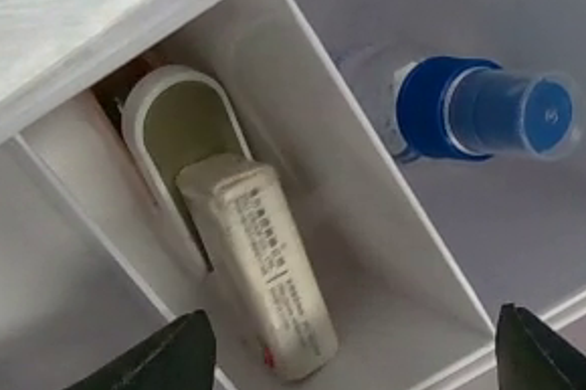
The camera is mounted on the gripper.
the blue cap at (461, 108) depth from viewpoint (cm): 16
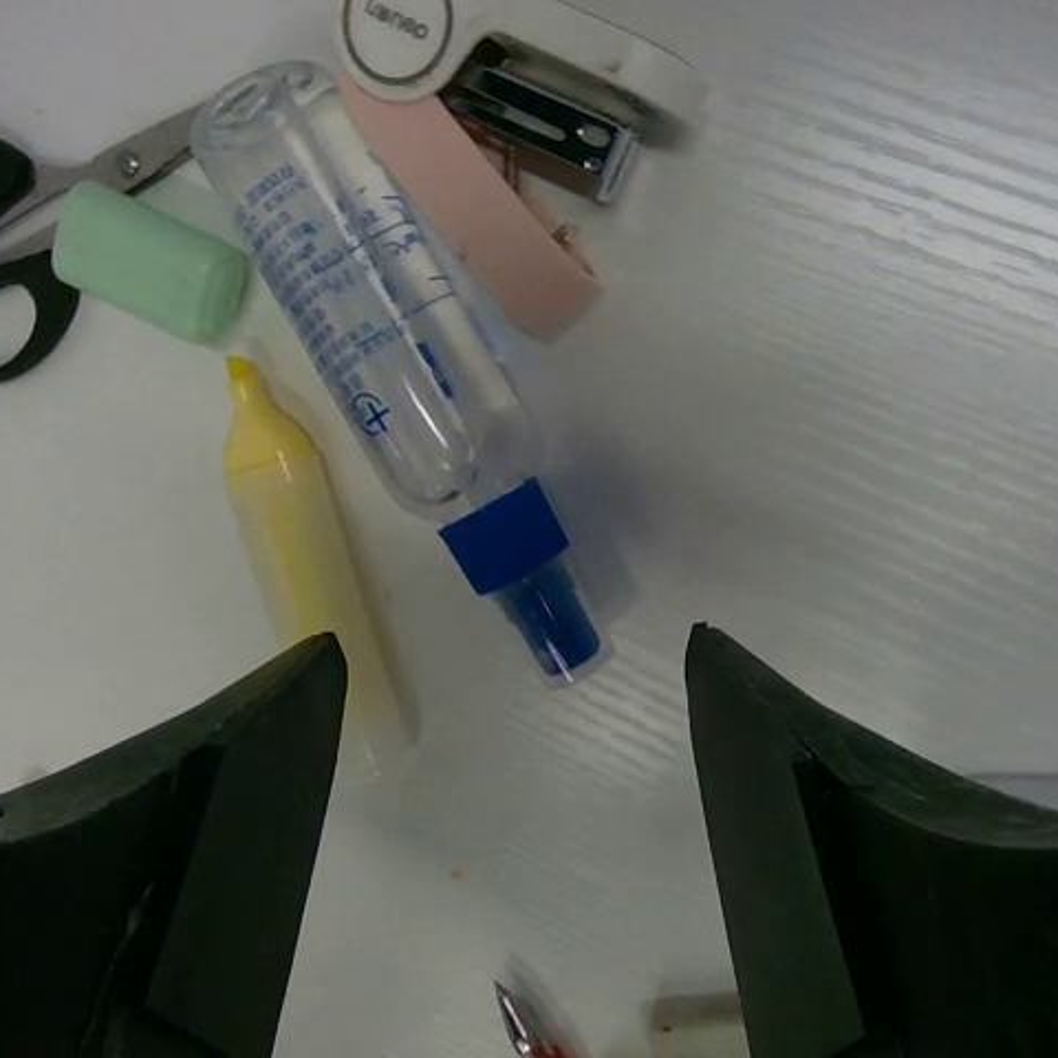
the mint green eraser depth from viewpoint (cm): 18
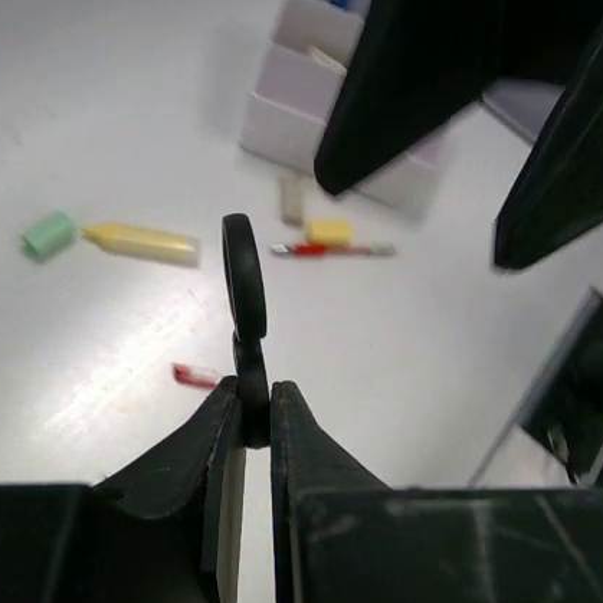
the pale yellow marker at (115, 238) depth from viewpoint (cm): 48
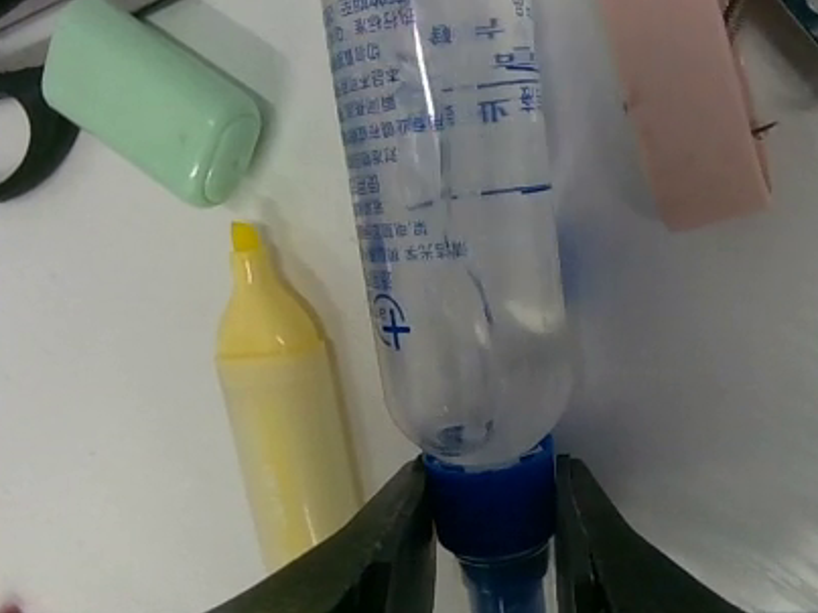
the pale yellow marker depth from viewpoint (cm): 15
